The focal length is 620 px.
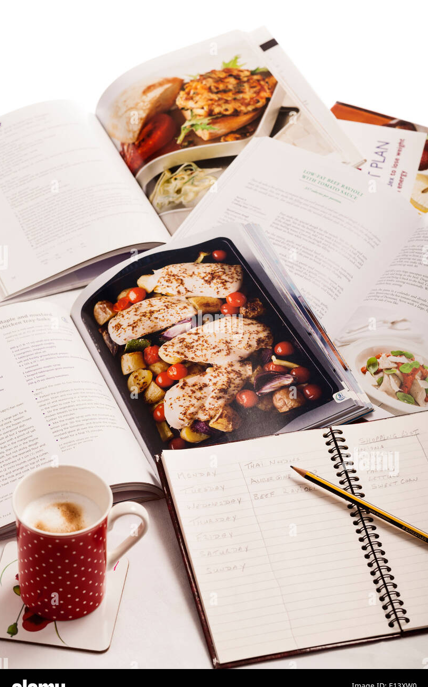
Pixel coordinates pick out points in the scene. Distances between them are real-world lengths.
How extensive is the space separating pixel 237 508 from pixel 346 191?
1.85ft

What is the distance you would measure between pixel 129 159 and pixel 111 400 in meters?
0.50

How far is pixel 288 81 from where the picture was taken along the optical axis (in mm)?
1132

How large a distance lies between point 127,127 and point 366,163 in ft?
1.39

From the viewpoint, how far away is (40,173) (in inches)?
39.5

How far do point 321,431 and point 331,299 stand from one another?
0.25 m

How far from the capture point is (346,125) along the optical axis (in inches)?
46.1

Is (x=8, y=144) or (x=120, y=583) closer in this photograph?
(x=120, y=583)

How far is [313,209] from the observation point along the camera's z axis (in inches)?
37.9

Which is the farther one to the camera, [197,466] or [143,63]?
[143,63]

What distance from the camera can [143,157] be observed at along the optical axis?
1.06 meters

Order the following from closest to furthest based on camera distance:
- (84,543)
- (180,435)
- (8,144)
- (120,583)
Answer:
(84,543), (120,583), (180,435), (8,144)

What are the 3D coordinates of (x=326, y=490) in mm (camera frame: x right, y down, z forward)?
(116, 152, 641)

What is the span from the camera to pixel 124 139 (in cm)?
109

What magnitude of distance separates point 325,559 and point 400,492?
4.4 inches

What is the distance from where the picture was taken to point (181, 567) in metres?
0.62

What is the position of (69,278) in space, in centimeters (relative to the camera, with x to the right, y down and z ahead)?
(-21, -10, 92)

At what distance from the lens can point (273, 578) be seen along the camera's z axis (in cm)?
59

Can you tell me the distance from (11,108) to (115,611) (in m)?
1.02

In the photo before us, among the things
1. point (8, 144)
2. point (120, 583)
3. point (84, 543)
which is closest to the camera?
point (84, 543)

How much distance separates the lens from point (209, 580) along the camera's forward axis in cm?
58

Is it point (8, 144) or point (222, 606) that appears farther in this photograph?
point (8, 144)

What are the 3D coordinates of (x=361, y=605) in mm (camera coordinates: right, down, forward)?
(136, 243, 575)
